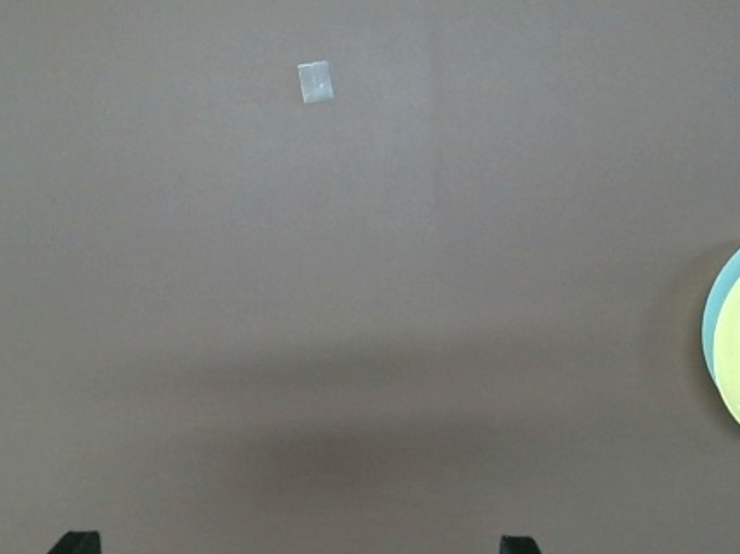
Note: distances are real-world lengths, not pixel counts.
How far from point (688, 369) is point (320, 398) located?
12.05 inches

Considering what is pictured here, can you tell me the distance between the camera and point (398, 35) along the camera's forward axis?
1.722 ft

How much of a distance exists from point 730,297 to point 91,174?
51.4 cm

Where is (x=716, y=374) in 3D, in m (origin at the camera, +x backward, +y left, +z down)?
(-0.542, -0.275, 0.078)

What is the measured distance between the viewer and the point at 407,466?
1.864 feet

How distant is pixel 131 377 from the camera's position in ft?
1.829

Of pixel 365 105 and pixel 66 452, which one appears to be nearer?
pixel 365 105

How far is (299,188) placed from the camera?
0.539 meters

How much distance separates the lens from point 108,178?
1.759ft

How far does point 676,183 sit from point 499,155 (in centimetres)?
14.3

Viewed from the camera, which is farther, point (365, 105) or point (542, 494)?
point (542, 494)

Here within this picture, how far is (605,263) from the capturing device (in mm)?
550

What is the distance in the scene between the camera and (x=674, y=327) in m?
0.558

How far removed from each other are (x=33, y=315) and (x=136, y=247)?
0.106 meters

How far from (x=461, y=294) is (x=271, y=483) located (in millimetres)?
228

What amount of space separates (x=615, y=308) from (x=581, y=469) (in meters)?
0.140

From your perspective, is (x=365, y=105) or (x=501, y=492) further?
(x=501, y=492)

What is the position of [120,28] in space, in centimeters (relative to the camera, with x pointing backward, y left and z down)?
(-52.2, 19.5, -19.4)

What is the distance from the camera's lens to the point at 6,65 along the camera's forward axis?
524 mm

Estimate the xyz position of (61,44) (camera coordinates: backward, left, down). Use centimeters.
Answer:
(-52.2, 24.3, -18.3)

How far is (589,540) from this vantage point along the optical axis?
57.8 cm
